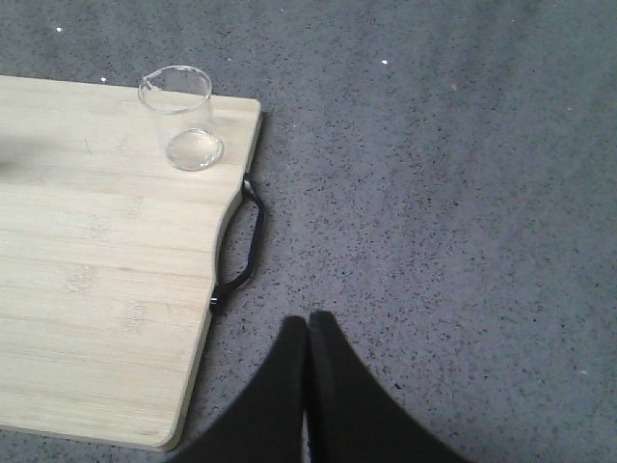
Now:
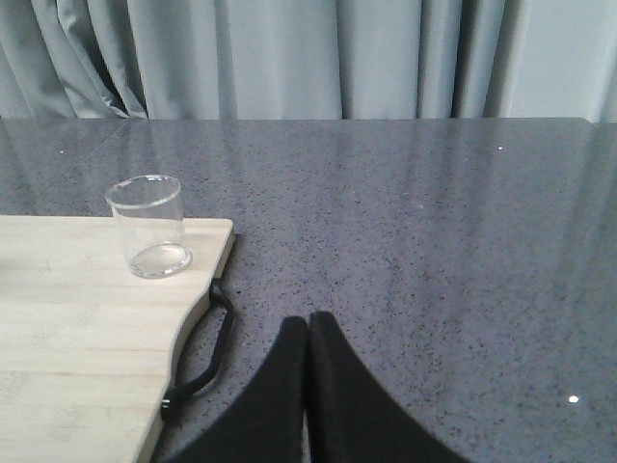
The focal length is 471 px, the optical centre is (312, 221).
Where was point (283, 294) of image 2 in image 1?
[309, 190]
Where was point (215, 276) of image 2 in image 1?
[246, 170]
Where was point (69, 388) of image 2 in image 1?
[132, 283]
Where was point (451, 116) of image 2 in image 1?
out of view
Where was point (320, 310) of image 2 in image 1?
[343, 210]
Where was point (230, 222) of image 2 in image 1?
[258, 103]
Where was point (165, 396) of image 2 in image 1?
[212, 295]
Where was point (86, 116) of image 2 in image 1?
out of view
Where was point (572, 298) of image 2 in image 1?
[578, 212]
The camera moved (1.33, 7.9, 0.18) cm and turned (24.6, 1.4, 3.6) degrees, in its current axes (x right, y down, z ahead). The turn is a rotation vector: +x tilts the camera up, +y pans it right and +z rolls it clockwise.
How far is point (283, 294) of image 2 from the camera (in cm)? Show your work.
Same point in image 1: (309, 190)
Lens distortion: small
Without the rotation = (309, 190) rotated by (-24.6, -1.4, -3.6) degrees = (301, 401)
Disparity in y = 401 - 294 = 107 px
Pixels from centre = 401 - 221 = 180 px
Depth = (focal length · move down - pixels from centre · move ahead) / disparity = (471 · 7.9 - 180 · 0.18) / 107 = (3720.9 - 32.4) / 107 = 3688.5 / 107 = 34.5 cm
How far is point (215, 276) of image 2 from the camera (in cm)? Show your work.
Same point in image 1: (246, 170)
Lens distortion: small
Without the rotation = (246, 170) rotated by (-24.6, -1.4, -3.6) degrees = (234, 383)
Disparity in y = 383 - 276 = 107 px
Pixels from centre = 383 - 221 = 162 px
Depth = (focal length · move down - pixels from centre · move ahead) / disparity = (471 · 7.9 - 162 · 0.18) / 107 = (3720.9 - 29.16) / 107 = 3691.74 / 107 = 34.5 cm
